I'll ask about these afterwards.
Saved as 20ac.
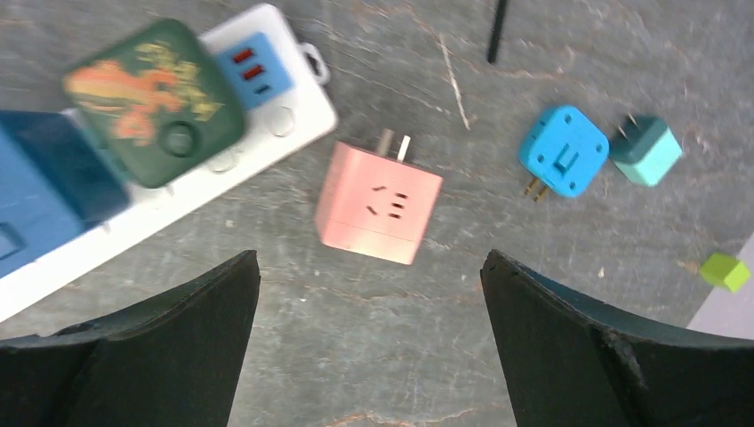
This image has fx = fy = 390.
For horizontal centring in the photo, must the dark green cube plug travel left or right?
Right.
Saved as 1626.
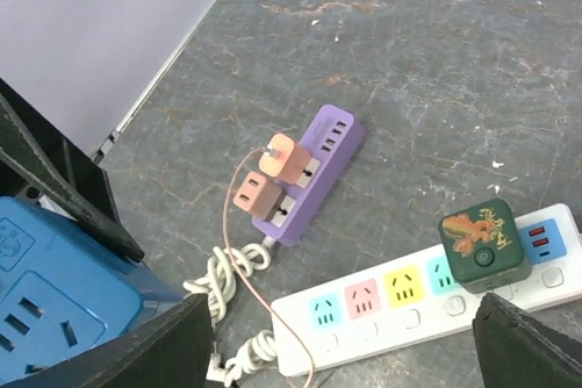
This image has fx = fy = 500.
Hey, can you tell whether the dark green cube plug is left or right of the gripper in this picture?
Right.
